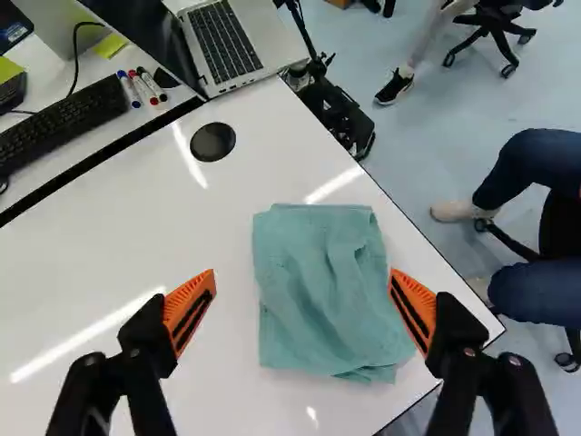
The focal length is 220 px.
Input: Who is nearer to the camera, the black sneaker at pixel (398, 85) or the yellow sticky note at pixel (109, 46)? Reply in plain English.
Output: In the depth comparison of the black sneaker at pixel (398, 85) and the yellow sticky note at pixel (109, 46), the closer one is the yellow sticky note.
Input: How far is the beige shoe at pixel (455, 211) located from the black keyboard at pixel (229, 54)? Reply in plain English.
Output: Going straight from the beige shoe at pixel (455, 211) to the black keyboard at pixel (229, 54) covers 112.6 cm.
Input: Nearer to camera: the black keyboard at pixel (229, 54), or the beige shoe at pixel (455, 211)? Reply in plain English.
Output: Out of the black keyboard at pixel (229, 54) and the beige shoe at pixel (455, 211), closest to the camera is the black keyboard.
